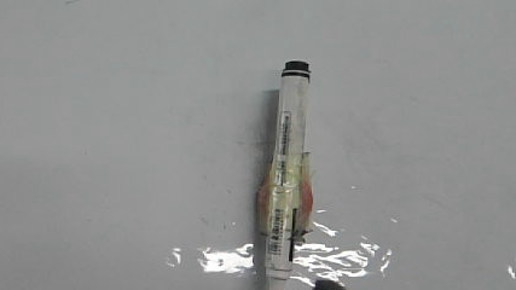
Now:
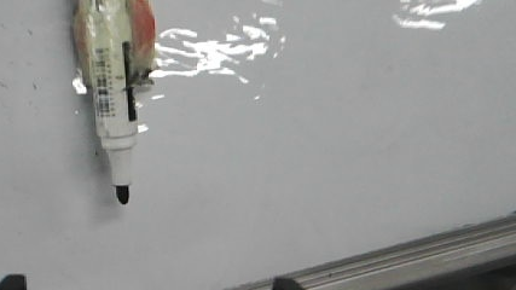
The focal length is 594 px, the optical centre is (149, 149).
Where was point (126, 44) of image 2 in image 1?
[295, 209]
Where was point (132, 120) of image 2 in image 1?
[290, 261]
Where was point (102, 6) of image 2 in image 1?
[284, 183]
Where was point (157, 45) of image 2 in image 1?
[311, 216]
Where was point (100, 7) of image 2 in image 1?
[284, 184]
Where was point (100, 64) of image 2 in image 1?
[276, 219]
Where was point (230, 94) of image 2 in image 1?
[358, 261]
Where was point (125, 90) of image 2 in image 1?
[289, 239]
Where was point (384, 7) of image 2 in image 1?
[481, 223]
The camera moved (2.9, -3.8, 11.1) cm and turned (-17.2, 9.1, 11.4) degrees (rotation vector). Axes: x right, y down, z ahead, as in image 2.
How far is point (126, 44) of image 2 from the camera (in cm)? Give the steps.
Match in image 1: (295, 209)
Lens distortion: small
Corrected for the turn = (295, 209) rotated by (17.2, -9.1, -11.4) degrees = (191, 10)
Shift in x = 191 - 126 = 65 px
Pixels from centre = 191 - 149 = 42 px
Depth = (focal length × move right - pixels from centre × move ahead) / shift = (594 × 2.9 - 42 × 11.1) / 65 = (1722.6 - 466.2) / 65 = 1256.4 / 65 = 19.3 cm
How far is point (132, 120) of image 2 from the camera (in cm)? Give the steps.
Match in image 1: (290, 261)
Lens distortion: small
Corrected for the turn = (290, 261) rotated by (17.2, -9.1, -11.4) degrees = (194, 61)
Shift in x = 194 - 132 = 62 px
Pixels from centre = 194 - 149 = 45 px
Depth = (focal length × move right - pixels from centre × move ahead) / shift = (594 × 2.9 - 45 × 11.1) / 62 = (1722.6 - 499.5) / 62 = 1223.1 / 62 = 19.7 cm
